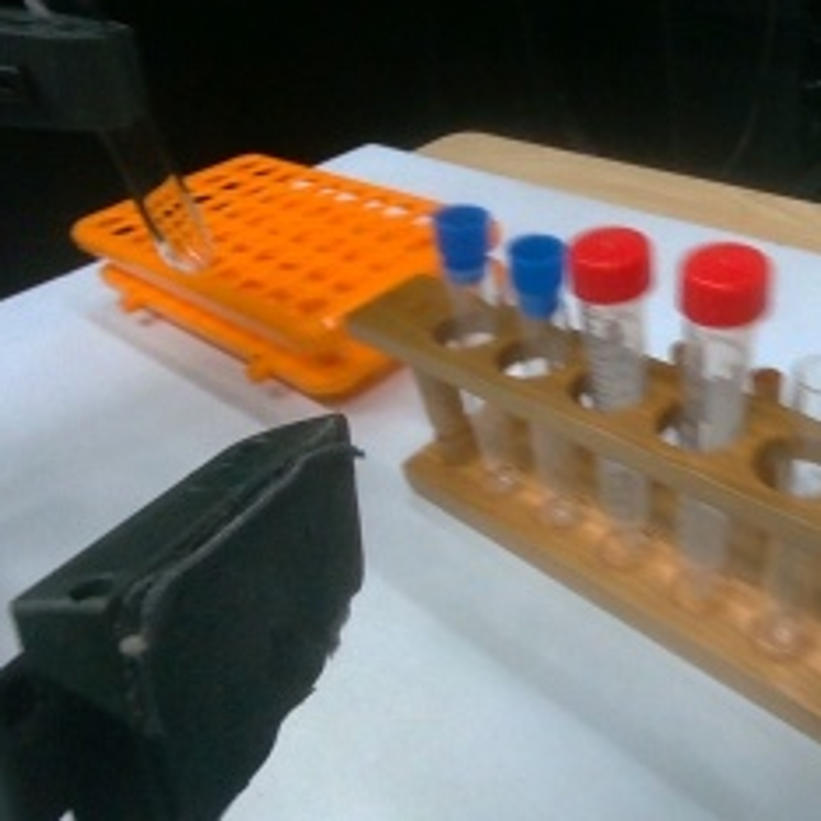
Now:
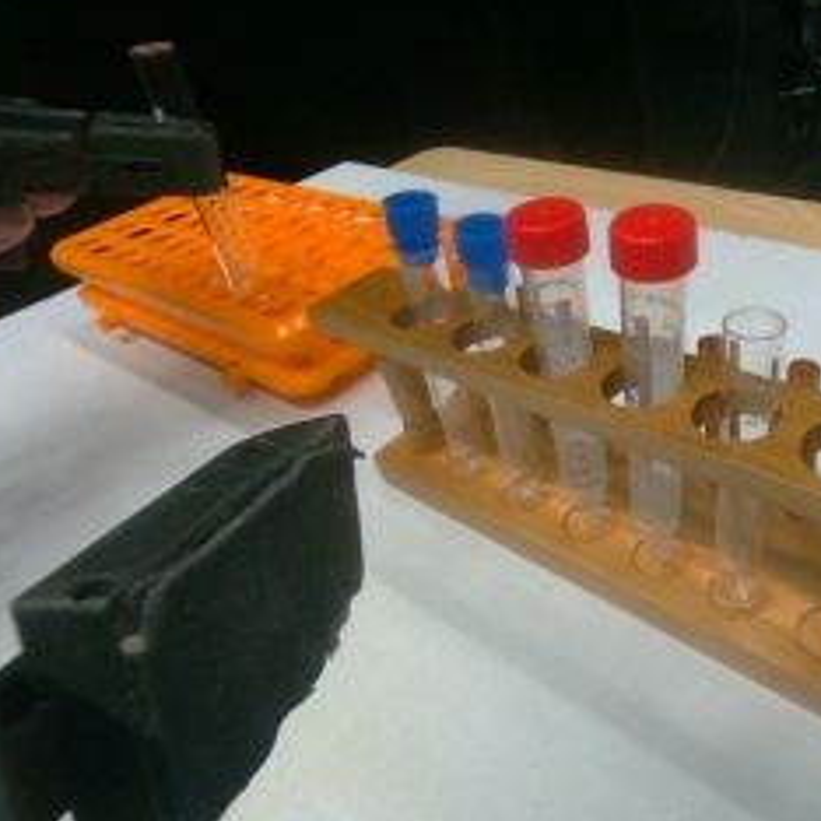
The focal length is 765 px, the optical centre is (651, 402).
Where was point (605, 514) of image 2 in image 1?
[643, 541]
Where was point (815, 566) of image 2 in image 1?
out of view
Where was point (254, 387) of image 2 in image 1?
[278, 382]
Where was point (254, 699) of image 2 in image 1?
on the gripper
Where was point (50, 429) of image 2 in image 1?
[69, 414]
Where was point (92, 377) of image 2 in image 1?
[110, 359]
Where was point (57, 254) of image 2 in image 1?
[78, 231]
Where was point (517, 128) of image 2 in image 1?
[538, 108]
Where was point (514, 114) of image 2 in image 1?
[535, 93]
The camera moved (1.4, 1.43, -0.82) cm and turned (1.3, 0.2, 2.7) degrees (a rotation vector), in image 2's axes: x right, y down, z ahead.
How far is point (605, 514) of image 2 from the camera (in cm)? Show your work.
Match in image 1: (643, 541)
Lens distortion: small
Corrected for the turn = (643, 541) rotated by (-1.3, -0.2, -2.7) degrees = (647, 559)
Disparity in y = 559 - 514 = 45 px
Pixels from centre = 559 - 402 = 157 px
Depth = (focal length * move down - pixels from centre * move ahead) / disparity = (765 * 1.43 - 157 * (-0.82)) / 45 = (1093.95 - (-128.74)) / 45 = 1222.69 / 45 = 27.2 cm
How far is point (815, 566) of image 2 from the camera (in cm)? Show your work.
Match in image 1: out of view, so can't triangulate
Depth by eye ≈ 23.8 cm
